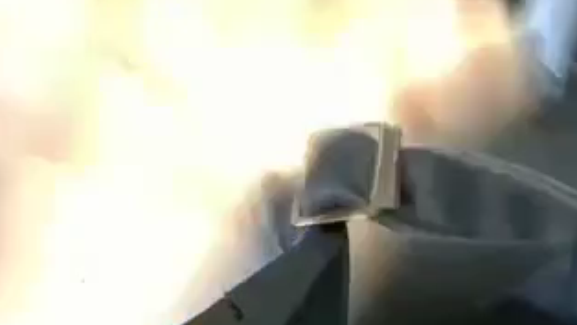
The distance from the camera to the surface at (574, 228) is 95 millimetres.
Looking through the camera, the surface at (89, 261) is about 352 millimetres away.
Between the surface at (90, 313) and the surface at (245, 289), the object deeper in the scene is the surface at (90, 313).
